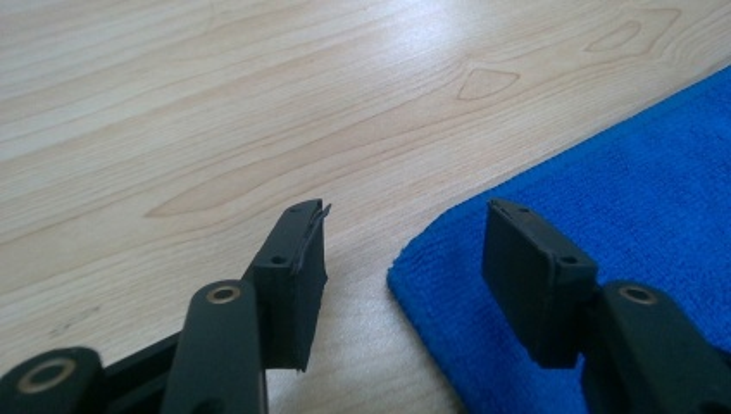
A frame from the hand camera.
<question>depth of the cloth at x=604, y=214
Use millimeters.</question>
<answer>About 112 mm.</answer>
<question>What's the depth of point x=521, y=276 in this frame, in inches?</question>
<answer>3.1 in or so.</answer>
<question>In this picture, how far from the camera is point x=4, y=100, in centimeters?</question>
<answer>Roughly 15.2 cm from the viewpoint.</answer>
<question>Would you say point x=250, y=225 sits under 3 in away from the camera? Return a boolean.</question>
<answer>false</answer>
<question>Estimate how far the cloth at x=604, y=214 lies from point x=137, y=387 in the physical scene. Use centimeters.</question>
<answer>I get 12.4 cm.</answer>
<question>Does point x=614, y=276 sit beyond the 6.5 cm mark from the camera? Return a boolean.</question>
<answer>true</answer>
